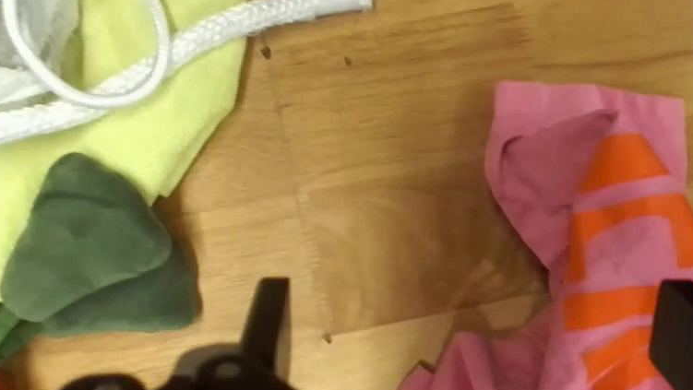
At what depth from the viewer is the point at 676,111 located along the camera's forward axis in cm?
36.6

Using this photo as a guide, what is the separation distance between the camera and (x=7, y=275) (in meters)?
0.305

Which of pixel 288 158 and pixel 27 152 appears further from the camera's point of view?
pixel 288 158

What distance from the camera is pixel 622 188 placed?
0.292 meters

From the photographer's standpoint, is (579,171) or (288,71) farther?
(288,71)

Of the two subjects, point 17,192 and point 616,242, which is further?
point 17,192

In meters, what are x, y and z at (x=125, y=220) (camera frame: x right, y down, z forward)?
(-0.101, 0.012, 0.309)

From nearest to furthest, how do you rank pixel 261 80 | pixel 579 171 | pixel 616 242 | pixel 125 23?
pixel 616 242 → pixel 579 171 → pixel 125 23 → pixel 261 80

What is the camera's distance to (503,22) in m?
0.363

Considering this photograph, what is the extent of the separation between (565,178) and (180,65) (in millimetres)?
190

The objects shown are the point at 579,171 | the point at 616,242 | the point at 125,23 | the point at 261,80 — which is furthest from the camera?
the point at 261,80

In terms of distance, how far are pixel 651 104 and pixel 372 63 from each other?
15.2 centimetres

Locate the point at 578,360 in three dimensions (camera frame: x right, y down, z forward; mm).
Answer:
(101, 73, 294)

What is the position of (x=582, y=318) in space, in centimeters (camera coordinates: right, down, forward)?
(10.3, 5.4, 29.3)

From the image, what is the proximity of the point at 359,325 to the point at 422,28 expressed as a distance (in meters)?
0.162

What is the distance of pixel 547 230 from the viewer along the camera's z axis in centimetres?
33.3

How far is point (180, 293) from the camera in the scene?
34.7 cm

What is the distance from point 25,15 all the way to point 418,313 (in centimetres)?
23.7

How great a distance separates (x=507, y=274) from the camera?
14.32 inches

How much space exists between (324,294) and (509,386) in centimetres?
10.5

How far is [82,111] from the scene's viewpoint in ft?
1.021

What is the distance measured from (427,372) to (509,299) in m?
0.059

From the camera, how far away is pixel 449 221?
0.363 metres
